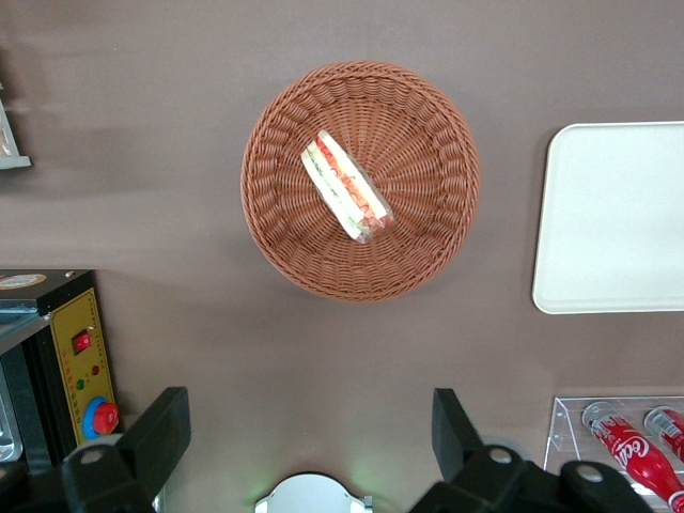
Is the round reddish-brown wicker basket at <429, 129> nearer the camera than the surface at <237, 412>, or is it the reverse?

The round reddish-brown wicker basket at <429, 129>.

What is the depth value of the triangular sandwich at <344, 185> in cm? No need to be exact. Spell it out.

Forty-seven centimetres.

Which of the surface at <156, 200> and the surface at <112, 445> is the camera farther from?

The surface at <156, 200>.

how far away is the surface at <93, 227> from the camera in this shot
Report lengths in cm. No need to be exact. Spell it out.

Fifty-eight centimetres.

